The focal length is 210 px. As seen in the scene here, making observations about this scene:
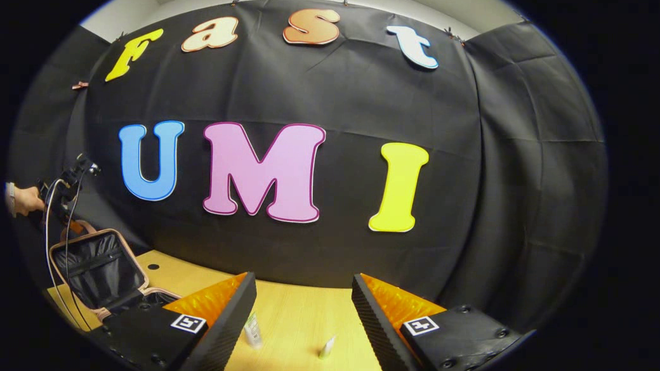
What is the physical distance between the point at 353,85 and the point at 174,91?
1.987 feet

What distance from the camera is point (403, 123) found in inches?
22.36

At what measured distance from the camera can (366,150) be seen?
56.1 cm

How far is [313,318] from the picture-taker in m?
0.479

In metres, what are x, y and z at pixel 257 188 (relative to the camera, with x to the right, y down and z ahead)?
(-0.200, 0.008, 0.538)

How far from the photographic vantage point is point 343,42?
0.532 metres

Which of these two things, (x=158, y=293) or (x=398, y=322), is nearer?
(x=398, y=322)

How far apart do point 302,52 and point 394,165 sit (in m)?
0.505

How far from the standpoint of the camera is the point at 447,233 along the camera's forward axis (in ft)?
2.061

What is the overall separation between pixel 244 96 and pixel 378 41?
0.532m

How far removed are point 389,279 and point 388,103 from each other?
66.7 centimetres

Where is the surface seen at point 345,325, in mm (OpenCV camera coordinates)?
(62, 459, 457)

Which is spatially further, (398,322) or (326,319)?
(326,319)

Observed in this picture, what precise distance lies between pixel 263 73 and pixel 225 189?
423 mm

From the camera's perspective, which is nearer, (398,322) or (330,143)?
(398,322)

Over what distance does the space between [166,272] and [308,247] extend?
1.964 ft

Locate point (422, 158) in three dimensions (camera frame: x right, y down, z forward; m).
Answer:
(0.291, -0.093, 0.583)

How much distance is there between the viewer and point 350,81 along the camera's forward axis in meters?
0.542

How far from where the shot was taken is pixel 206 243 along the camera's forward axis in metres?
0.571

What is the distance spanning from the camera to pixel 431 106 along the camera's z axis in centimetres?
57.8

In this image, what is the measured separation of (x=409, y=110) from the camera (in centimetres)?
56.8
